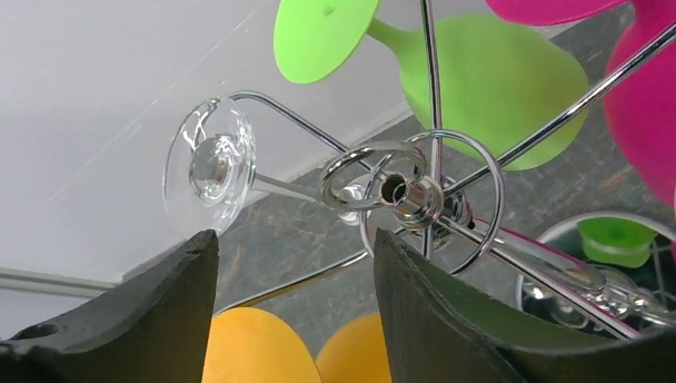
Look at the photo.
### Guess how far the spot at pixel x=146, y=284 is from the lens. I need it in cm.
9.6 cm

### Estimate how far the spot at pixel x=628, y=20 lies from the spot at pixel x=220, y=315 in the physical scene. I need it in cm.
47.0 cm

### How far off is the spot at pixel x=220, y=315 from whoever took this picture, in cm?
18.7 cm

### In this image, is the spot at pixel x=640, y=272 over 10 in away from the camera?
yes

